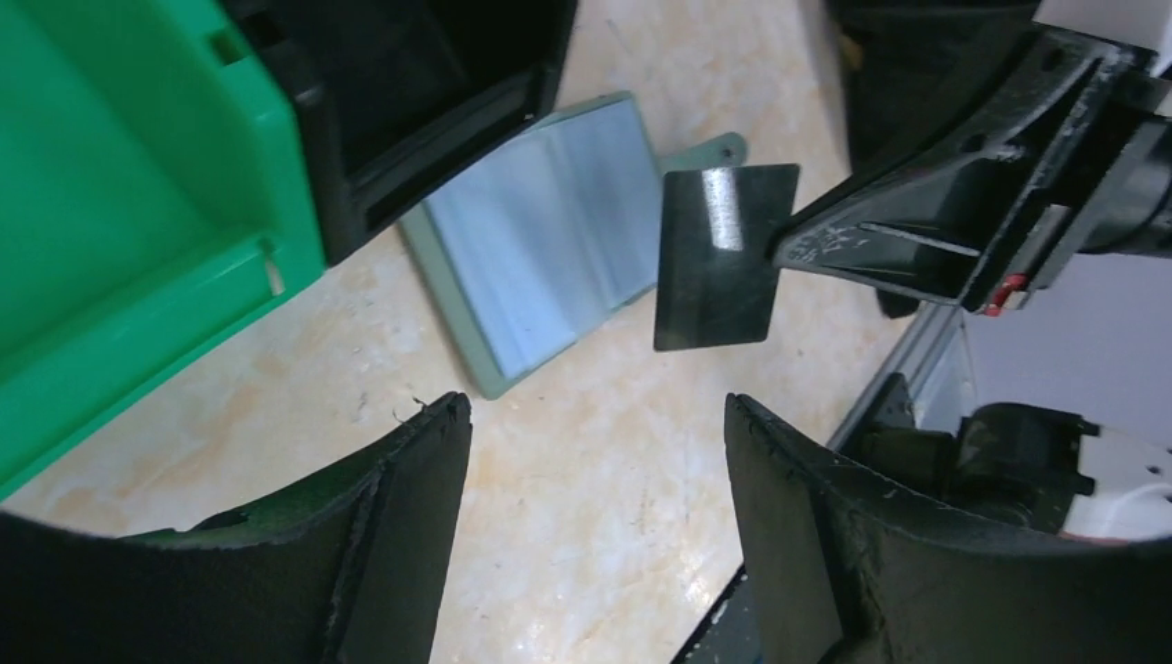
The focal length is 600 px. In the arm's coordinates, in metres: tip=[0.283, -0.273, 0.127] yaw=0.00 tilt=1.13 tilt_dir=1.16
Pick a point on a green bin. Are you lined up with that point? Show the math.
Green bin: pixel (125, 206)
Where the gripper would land if it went straight down: (406, 402)
Error right in the picture ≈ -0.093 m
Error up in the picture ≈ 0.058 m
Picture right, in the arm's axes = (cos(yaw), sin(yaw)) = (cos(0.00), sin(0.00)) = (1.000, 0.000)
Picture up, in the arm's axes = (-sin(yaw), cos(yaw)) = (0.000, 1.000)
Move = error right · picture right + error up · picture up = -0.093 · (1.000, 0.000) + 0.058 · (0.000, 1.000) = (-0.093, 0.058) m
Goal = tip + move = (0.283, -0.273) + (-0.093, 0.058) = (0.190, -0.215) m
Distance to move = √((-0.093)² + 0.058²) = 0.110 m
Lined up (within 0.02 m)? 0.110 ≥ 0.02, so no
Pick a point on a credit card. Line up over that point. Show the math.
Credit card: pixel (727, 256)
Where the gripper would land if it went straight down: (406, 402)
Error right in the picture ≈ 0.096 m
Error up in the picture ≈ 0.060 m
Picture right, in the arm's axes = (cos(yaw), sin(yaw)) = (cos(0.00), sin(0.00)) = (1.000, 0.000)
Picture up, in the arm's axes = (-sin(yaw), cos(yaw)) = (0.000, 1.000)
Move = error right · picture right + error up · picture up = 0.096 · (1.000, 0.000) + 0.060 · (0.000, 1.000) = (0.096, 0.060) m
Goal = tip + move = (0.283, -0.273) + (0.096, 0.060) = (0.379, -0.213) m
Distance to move = √(0.096² + 0.060²) = 0.113 m
Lined up to begin with (within 0.02 m)? 0.113 ≥ 0.02, so no
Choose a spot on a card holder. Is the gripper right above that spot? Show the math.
Card holder: pixel (546, 230)
Where the gripper would land if it went straight down: (406, 402)
Error right in the picture ≈ 0.062 m
Error up in the picture ≈ 0.080 m
Picture right, in the arm's axes = (cos(yaw), sin(yaw)) = (cos(0.00), sin(0.00)) = (1.000, 0.000)
Picture up, in the arm's axes = (-sin(yaw), cos(yaw)) = (0.000, 1.000)
Move = error right · picture right + error up · picture up = 0.062 · (1.000, 0.000) + 0.080 · (0.000, 1.000) = (0.062, 0.080) m
Goal = tip + move = (0.283, -0.273) + (0.062, 0.080) = (0.345, -0.193) m
Distance to move = √(0.062² + 0.080²) = 0.101 m
Lined up (within 0.02 m)? 0.101 ≥ 0.02, so no
